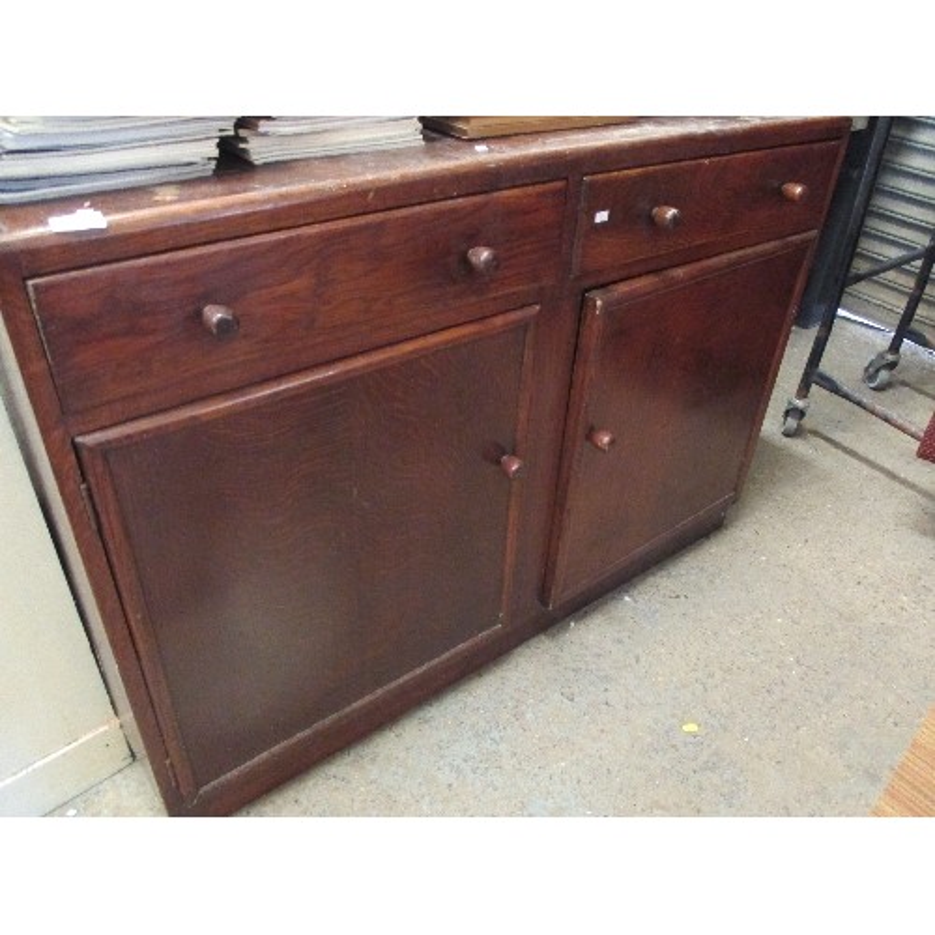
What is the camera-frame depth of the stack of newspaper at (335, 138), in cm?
67.6
